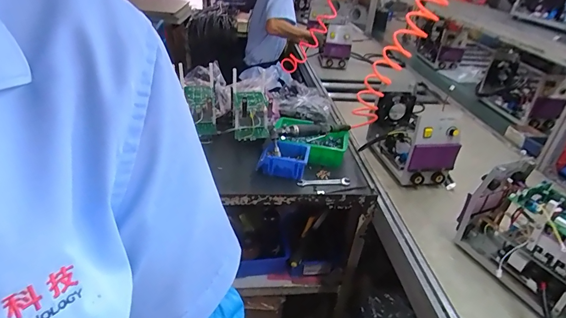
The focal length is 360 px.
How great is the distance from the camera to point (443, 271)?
816 millimetres

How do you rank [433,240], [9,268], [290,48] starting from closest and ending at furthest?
[9,268] → [433,240] → [290,48]

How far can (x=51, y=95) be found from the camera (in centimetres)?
15.7

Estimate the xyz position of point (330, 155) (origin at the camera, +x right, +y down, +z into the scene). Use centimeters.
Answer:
(14.9, -1.1, 112.1)

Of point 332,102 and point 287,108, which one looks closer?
point 287,108

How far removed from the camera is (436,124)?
1035 mm

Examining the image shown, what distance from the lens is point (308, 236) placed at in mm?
1329

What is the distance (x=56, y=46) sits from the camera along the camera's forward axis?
15.9cm

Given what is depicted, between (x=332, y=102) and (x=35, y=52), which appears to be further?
(x=332, y=102)

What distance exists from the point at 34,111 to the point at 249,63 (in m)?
1.986

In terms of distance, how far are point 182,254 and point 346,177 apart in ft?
2.900

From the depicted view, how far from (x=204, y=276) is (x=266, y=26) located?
1811 mm

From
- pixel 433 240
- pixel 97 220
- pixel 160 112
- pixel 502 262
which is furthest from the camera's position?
pixel 433 240

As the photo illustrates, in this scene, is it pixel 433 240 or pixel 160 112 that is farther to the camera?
pixel 433 240

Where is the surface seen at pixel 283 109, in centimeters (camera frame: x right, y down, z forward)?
(0.1, -19.6, 142.0)

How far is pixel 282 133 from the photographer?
3.676 feet

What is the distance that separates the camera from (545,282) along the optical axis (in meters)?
0.736

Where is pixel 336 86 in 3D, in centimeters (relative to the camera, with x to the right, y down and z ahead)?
(27.4, -36.7, 181.1)

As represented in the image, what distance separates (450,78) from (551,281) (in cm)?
163.0

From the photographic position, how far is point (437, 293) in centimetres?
76.5

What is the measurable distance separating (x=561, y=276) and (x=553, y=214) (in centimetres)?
12.2

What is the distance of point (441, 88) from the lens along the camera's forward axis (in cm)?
192.9

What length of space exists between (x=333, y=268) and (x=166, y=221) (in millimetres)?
1099
